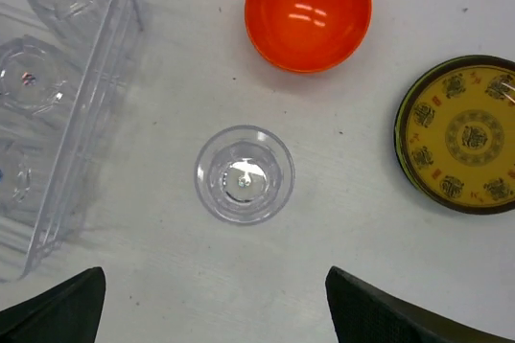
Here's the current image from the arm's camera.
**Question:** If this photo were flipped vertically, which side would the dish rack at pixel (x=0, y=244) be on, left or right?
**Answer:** Left.

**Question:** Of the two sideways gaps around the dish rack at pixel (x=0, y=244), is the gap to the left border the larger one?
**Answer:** No.

